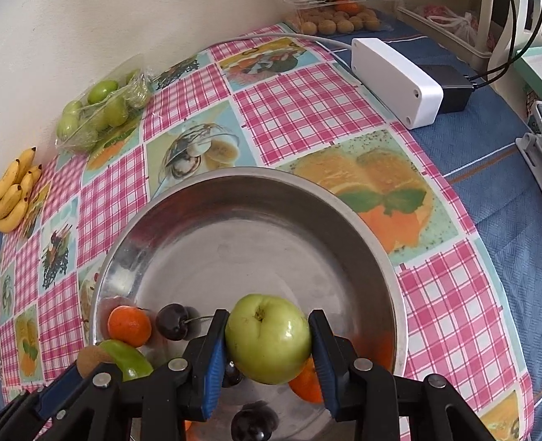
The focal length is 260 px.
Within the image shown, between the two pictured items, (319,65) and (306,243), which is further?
(319,65)

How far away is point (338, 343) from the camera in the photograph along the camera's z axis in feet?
0.290

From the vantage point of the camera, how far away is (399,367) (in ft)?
0.350

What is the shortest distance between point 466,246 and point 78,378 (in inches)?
11.39

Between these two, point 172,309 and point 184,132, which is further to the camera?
point 184,132

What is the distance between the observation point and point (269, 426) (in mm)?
126

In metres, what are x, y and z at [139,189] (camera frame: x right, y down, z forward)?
(-0.147, -0.038, 0.258)

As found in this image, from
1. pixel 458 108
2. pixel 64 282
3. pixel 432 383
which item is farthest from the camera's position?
pixel 64 282

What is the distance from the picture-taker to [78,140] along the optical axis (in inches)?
11.81

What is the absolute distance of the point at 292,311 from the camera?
96mm

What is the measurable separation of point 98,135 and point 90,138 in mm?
15

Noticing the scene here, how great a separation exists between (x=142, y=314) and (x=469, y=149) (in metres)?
0.327

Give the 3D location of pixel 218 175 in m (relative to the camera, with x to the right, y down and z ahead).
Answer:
(-0.040, -0.035, 0.190)

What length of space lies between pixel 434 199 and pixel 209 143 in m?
0.221

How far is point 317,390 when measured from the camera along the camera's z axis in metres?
0.114

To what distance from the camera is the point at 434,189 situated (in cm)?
17.8

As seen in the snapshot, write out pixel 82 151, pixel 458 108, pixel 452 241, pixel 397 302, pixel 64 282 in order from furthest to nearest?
pixel 82 151, pixel 64 282, pixel 458 108, pixel 452 241, pixel 397 302

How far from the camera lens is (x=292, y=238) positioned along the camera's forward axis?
18.6 cm

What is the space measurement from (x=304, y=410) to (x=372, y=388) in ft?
0.353

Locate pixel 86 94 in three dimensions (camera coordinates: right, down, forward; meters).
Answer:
(-0.320, -0.236, 0.324)

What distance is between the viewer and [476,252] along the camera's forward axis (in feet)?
0.484

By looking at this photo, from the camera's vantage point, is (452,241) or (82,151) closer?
(452,241)

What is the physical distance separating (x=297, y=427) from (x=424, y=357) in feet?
0.327
